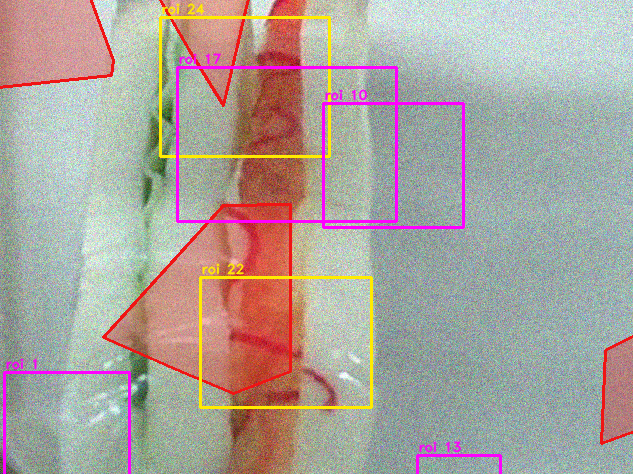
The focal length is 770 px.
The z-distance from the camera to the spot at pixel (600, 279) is 288 mm.
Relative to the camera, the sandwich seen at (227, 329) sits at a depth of 104 mm.
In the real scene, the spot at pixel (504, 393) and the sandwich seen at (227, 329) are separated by 225 mm, point to point.
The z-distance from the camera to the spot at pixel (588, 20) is 254 mm.
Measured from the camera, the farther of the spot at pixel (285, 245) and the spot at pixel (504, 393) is the spot at pixel (504, 393).
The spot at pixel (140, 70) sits 121 mm from the camera.
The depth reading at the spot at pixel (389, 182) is 274 mm.
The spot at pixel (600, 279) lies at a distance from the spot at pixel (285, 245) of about 210 mm.
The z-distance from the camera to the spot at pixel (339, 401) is 106 mm.
